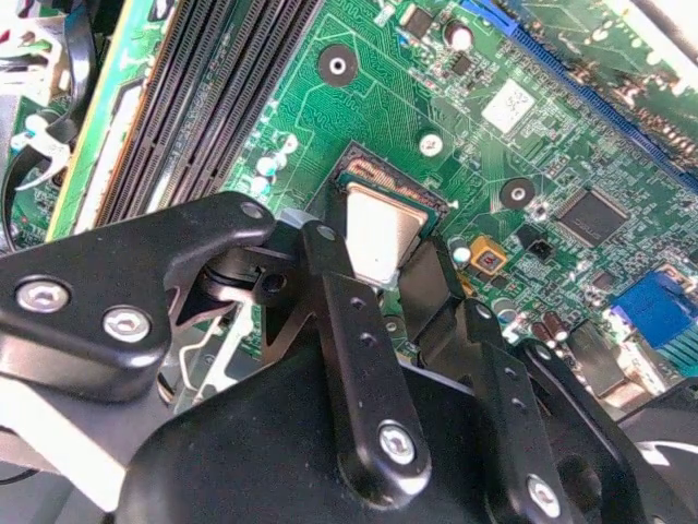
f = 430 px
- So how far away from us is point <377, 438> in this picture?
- Approximately 2.5 in.
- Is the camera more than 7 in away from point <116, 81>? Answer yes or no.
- No.
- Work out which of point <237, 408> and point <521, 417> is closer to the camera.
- Point <237, 408>.
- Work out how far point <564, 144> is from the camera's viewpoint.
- Approximately 5.5 in.
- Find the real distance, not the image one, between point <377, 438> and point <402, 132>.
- Approximately 4.1 in.
